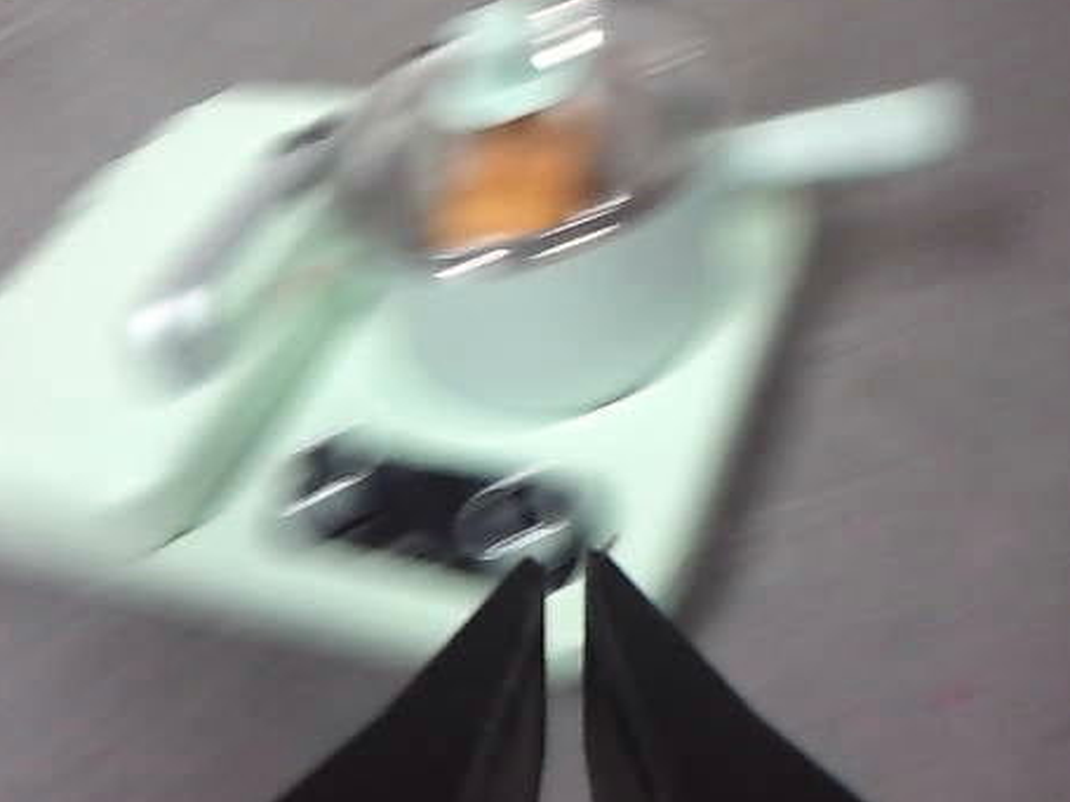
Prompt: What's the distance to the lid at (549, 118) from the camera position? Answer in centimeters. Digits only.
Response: 40.5

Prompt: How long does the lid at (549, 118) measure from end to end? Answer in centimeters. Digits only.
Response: 15.3

